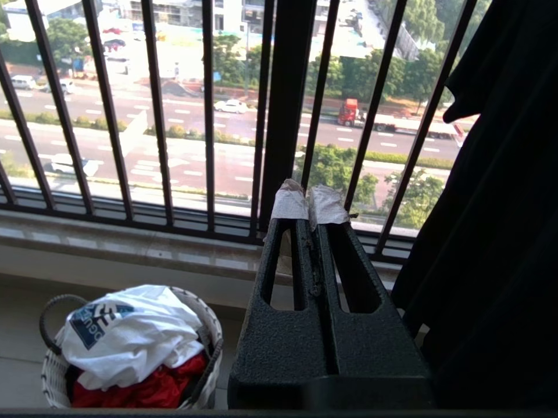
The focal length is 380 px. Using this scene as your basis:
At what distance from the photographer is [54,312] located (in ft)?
4.119

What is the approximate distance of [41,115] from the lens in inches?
39.28

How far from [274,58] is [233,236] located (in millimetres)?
542

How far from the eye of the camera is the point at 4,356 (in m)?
1.139

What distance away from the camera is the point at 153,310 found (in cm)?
81.4

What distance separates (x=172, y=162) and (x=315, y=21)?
0.529 m

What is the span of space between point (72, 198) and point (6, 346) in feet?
1.641

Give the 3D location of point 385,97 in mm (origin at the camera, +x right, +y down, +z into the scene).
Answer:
(243, -256, 869)

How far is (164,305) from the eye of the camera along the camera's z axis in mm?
831

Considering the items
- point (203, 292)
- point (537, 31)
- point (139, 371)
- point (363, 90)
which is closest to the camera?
point (537, 31)

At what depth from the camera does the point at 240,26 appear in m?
0.808

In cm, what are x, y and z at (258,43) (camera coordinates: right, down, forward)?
(-4.4, -36.1, 82.8)

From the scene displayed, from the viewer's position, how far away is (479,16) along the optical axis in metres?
0.743

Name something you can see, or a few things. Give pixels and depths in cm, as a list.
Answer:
- laundry basket [56, 371]: 82.4 cm
- red cloth [145, 392]: 74.9 cm
- garment [134, 334]: 76.6 cm

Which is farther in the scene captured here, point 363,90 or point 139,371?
point 363,90

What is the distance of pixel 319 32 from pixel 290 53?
7.4 cm

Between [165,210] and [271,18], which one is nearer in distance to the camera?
[271,18]

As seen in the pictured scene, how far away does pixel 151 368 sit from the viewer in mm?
757
